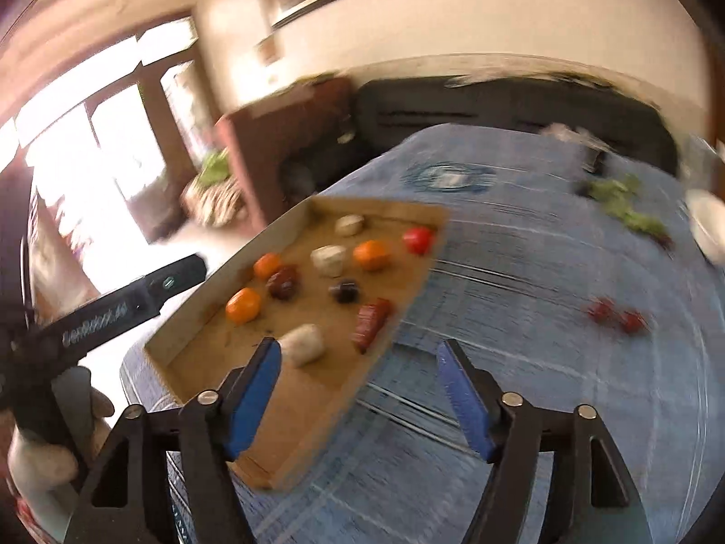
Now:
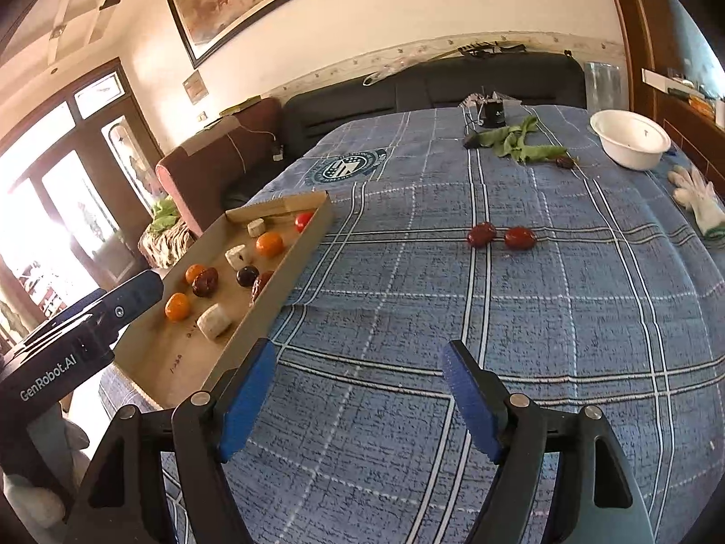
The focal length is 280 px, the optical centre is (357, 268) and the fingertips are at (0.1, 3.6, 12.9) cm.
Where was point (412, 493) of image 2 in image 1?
out of view
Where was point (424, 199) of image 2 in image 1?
[543, 247]
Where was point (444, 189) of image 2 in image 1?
[562, 240]
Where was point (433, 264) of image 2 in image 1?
[559, 332]
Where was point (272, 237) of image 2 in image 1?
[379, 248]
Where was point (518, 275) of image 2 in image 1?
[629, 364]
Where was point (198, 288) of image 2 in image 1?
[276, 289]
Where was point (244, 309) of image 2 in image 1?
[343, 336]
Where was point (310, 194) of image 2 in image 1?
[424, 205]
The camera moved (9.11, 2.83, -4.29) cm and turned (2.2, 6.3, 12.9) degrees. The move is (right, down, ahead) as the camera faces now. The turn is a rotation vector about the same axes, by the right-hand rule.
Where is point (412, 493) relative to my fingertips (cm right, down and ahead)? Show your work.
In image 1: out of view, so can't triangulate
Estimated depth ≈ 11.9 cm
Right of the camera ≈ 3.1 cm
Down from the camera ≈ 12.9 cm
Offset = (right, down, depth) - fingertips = (3.1, 12.9, 11.9) - (0.1, 3.6, 12.9) = (3.0, 9.3, -1.0) cm
Would the fingertips close on that exact spot? no
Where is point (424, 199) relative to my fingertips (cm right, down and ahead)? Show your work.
In image 1: (543, 247)
Lens distortion: too large to triangulate
Estimated depth ≈ 31.7 cm
Right of the camera ≈ 7.9 cm
Down from the camera ≈ -8.1 cm
Offset = (right, down, depth) - fingertips = (7.9, -8.1, 31.7) - (0.1, 3.6, 12.9) = (7.8, -11.7, 18.8) cm
Would the fingertips close on that exact spot? no
